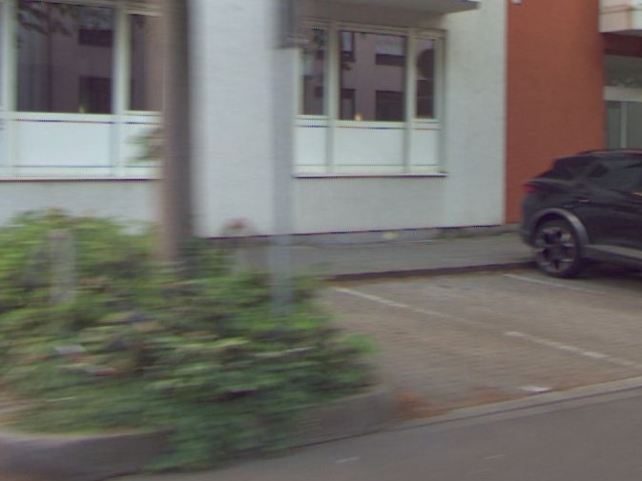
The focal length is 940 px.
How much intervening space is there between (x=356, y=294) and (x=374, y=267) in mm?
1493

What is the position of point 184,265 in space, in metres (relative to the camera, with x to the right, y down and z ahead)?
(-0.80, 0.14, 5.45)

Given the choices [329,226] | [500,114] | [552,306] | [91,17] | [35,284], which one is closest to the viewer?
[35,284]

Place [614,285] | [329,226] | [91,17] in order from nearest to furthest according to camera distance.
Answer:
[614,285], [329,226], [91,17]

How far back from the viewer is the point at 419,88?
52.4 feet

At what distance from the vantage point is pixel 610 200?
1094cm

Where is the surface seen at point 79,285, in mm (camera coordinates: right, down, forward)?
(-1429, 258, 5490)

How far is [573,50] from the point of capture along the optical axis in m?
16.4

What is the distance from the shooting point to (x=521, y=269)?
11.6m

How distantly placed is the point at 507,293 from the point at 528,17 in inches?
290

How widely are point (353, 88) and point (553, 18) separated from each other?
12.1 feet

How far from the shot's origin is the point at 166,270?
537 cm

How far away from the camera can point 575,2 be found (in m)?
16.4

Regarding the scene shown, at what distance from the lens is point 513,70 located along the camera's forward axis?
615 inches

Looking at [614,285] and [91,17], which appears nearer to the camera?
[614,285]

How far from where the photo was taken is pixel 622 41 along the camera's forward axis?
1720cm

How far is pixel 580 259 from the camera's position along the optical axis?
1257 centimetres

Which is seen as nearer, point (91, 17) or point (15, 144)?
point (15, 144)

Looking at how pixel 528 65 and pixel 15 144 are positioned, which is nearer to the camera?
pixel 15 144

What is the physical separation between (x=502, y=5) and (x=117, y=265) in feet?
37.1

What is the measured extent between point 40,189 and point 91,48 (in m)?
4.05

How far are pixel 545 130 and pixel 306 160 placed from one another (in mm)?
5049

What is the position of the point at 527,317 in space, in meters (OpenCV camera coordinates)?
(1.77, 0.63, 8.58)
